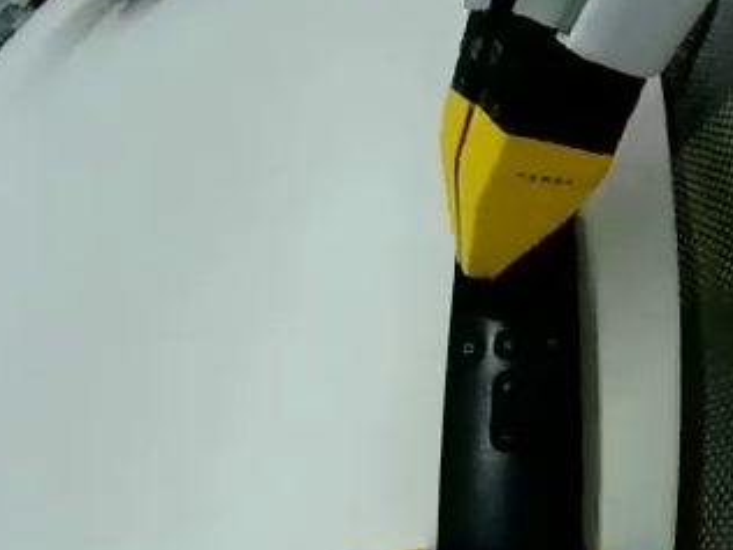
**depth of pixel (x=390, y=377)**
151mm

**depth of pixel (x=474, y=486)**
118mm

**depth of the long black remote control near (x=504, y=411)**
123mm

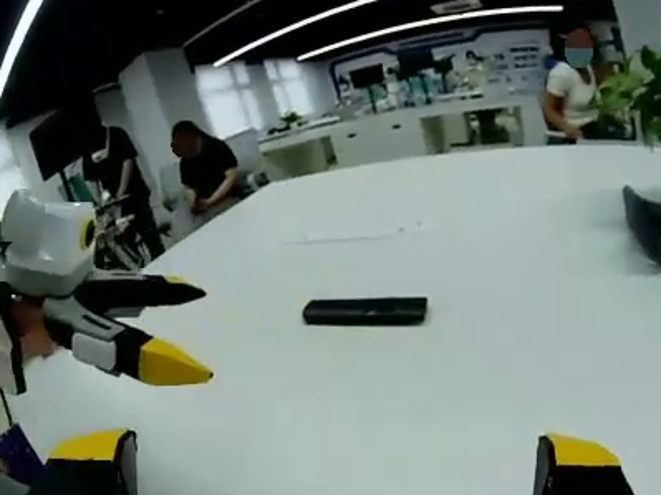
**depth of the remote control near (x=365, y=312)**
387mm

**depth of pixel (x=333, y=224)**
707mm

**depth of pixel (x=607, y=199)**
477mm

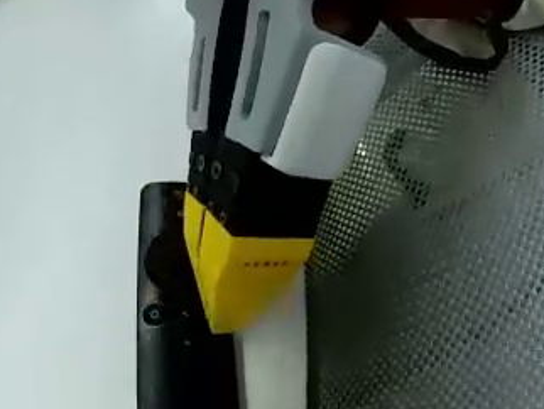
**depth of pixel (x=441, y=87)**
163mm

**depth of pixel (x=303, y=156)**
80mm

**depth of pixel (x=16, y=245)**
139mm

